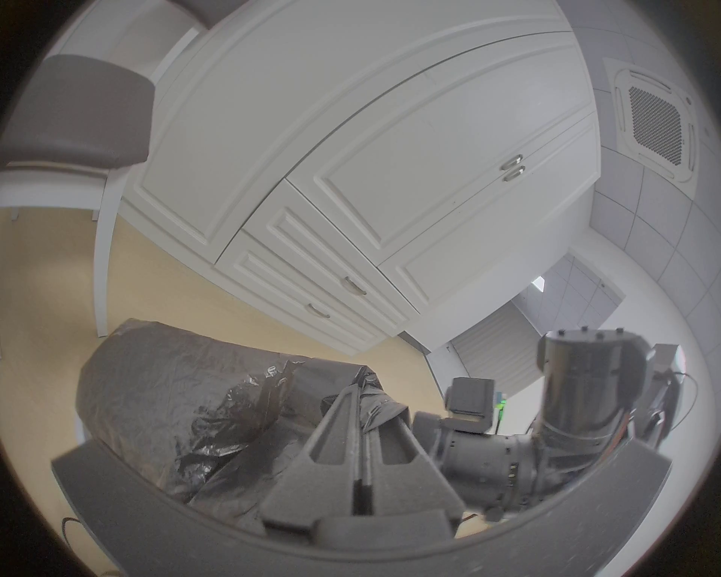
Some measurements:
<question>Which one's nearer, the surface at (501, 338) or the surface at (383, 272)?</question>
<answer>surface at (383, 272)</answer>
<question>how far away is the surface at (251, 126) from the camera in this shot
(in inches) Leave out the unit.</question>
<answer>12.9</answer>
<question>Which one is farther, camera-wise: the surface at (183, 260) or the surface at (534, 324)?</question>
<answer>surface at (534, 324)</answer>
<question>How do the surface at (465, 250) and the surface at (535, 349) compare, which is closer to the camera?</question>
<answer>surface at (465, 250)</answer>
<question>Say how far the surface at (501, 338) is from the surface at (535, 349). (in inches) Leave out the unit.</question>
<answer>45.7</answer>
